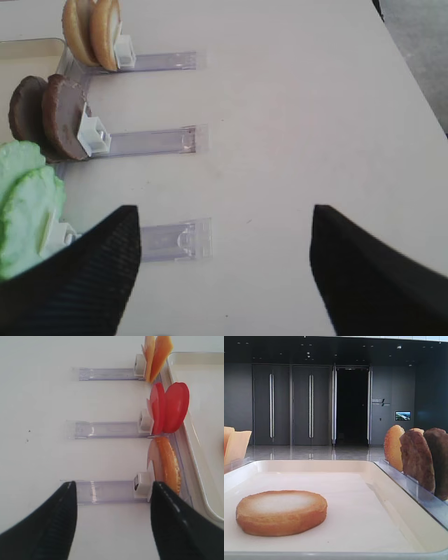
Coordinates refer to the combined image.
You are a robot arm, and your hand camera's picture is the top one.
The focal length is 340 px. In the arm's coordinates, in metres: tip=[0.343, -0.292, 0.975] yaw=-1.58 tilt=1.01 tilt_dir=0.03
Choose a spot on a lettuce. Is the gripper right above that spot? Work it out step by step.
Lettuce: pixel (28, 203)
Where the gripper would land: (238, 331)
Error right in the picture ≈ -0.159 m
Error up in the picture ≈ 0.077 m
Picture right, in the arm's axes = (cos(yaw), sin(yaw)) = (cos(-1.58), sin(-1.58)) = (-0.009, -1.000)
Picture up, in the arm's axes = (-sin(yaw), cos(yaw)) = (1.000, -0.009)
Move = error right × picture right + error up × picture up = -0.159 × (-0.009, -1.000) + 0.077 × (1.000, -0.009) = (0.078, 0.158) m
Goal = tip + move = (0.343, -0.292) + (0.078, 0.158) = (0.421, -0.134) m
Distance to move = √(0.078² + 0.158²) = 0.176 m
Lined up (within 0.02 m)? 0.176 ≥ 0.02, so no
